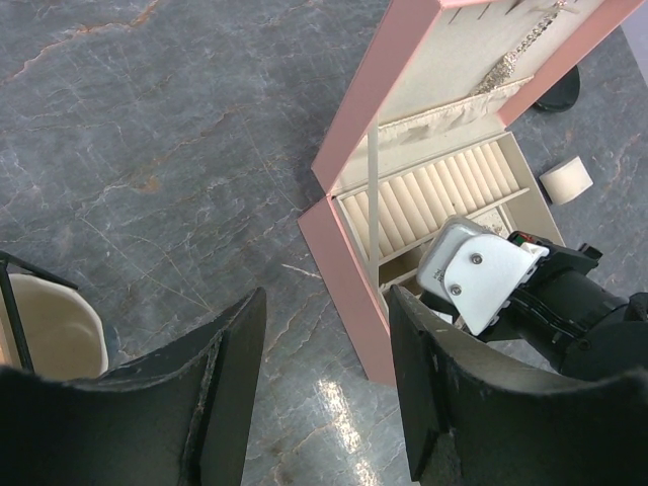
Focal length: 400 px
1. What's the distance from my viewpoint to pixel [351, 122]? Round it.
25 centimeters
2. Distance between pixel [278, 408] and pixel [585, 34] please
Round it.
40 centimeters
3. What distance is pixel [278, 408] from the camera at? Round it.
35 centimeters
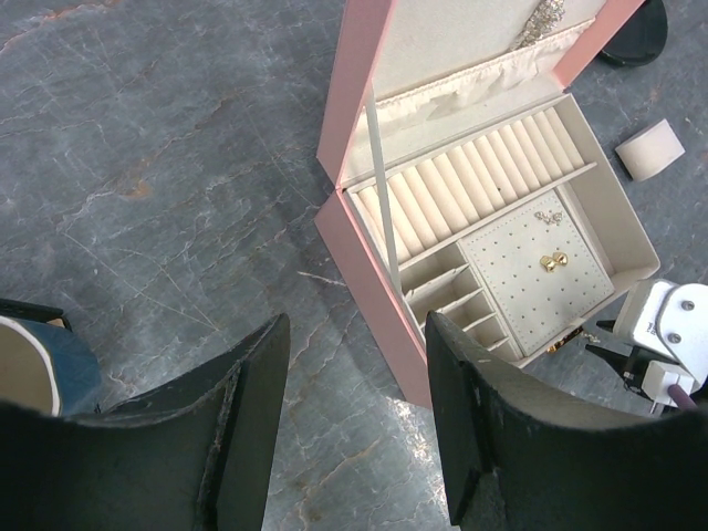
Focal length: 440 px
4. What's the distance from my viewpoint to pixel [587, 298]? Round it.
34 centimeters
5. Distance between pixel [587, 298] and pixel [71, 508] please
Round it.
36 centimeters
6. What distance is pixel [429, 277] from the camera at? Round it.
33 centimeters
